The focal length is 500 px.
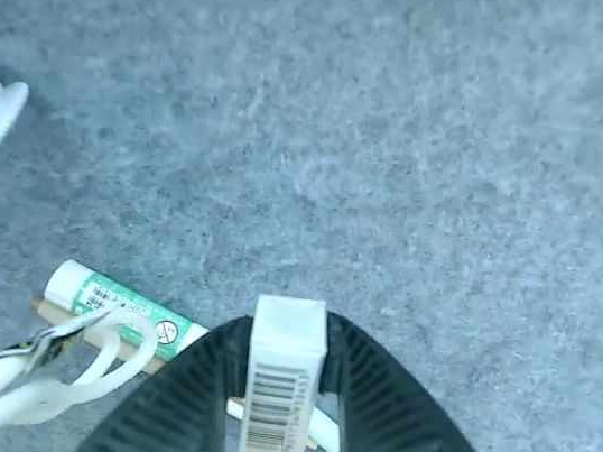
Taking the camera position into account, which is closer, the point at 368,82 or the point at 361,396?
the point at 361,396

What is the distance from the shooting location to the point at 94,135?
0.211 m

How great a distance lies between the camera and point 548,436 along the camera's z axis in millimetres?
229

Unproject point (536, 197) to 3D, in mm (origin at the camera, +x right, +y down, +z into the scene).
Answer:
(94, -11, 200)

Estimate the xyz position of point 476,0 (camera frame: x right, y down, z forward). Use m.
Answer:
(0.064, -0.082, 0.184)

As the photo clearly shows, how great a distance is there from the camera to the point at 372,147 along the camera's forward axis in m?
0.202

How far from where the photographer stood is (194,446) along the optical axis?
0.278 ft

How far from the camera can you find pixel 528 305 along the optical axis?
212mm

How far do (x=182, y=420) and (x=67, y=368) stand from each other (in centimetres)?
18.0

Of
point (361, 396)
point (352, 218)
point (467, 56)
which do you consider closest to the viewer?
point (361, 396)

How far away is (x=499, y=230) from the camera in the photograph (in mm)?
205

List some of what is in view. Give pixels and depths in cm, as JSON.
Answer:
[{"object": "barcoded white stick", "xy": [277, 403], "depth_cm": 12.0}]

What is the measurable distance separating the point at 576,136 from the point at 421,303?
9.0 centimetres

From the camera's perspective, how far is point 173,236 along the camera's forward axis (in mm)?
220

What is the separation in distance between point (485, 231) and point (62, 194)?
0.179 m

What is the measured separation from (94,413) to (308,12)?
0.683 ft

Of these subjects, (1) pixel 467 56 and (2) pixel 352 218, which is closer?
(1) pixel 467 56

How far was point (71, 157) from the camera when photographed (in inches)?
8.46
